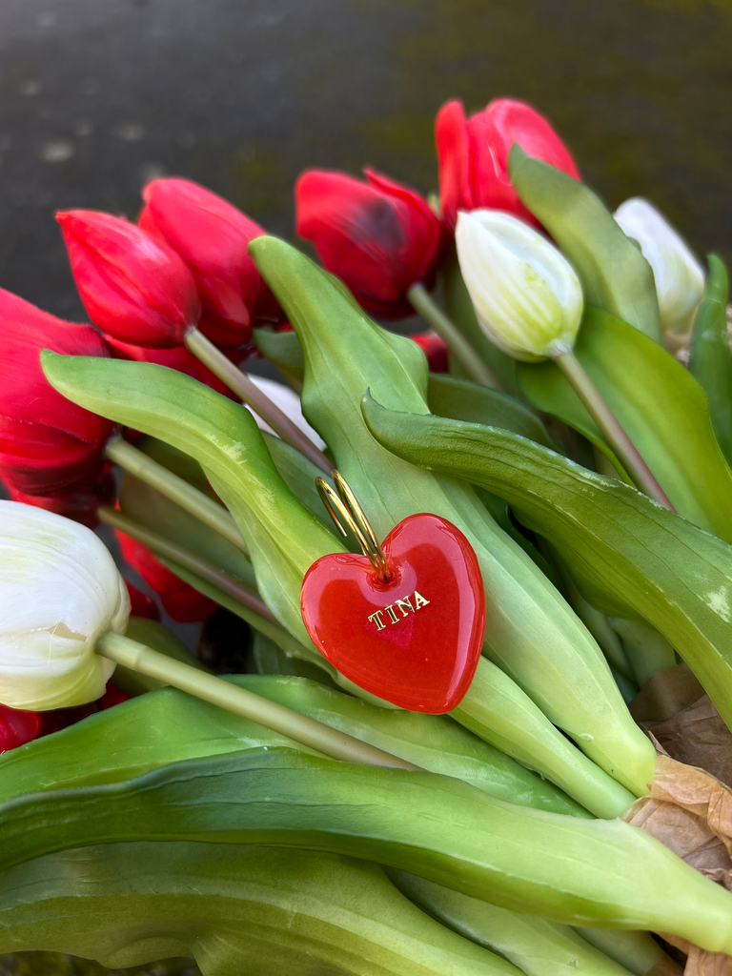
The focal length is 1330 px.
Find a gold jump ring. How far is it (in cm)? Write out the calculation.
Location: (353, 520)
Edges: (320, 477), (389, 578)
Apparent size = √((389 - 320)² + (578 - 477)²) = 122 px
Physical size ≈ 2.8 cm
Distance from the camera = focal length × physical size / apparent size = 1330 × 2.8 / 122 = 30.5 cm
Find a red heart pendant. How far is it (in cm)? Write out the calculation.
Location: (401, 616)
Edges: (364, 556), (457, 701)
Apparent size = √((457 - 364)² + (701 - 556)²) = 172 px
Physical size ≈ 3.9 cm
Distance from the camera = focal length × physical size / apparent size = 1330 × 3.9 / 172 = 30.2 cm
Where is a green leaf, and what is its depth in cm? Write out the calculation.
Location: (408, 491)
Edges: (255, 241), (642, 791)
Apparent size = √((642 - 255)² + (791 - 241)²) = 673 px
Physical size ≈ 16.2 cm
Distance from the camera = focal length × physical size / apparent size = 1330 × 16.2 / 673 = 32.0 cm
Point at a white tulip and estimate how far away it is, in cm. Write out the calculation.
Location: (518, 286)
Edges: (471, 212), (560, 353)
Apparent size = √((560 - 471)² + (353 - 212)²) = 167 px
Physical size ≈ 4.4 cm
Distance from the camera = focal length × physical size / apparent size = 1330 × 4.4 / 167 = 35.0 cm
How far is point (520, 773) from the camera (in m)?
0.304
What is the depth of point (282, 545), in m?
0.310
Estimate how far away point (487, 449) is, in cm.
30.4
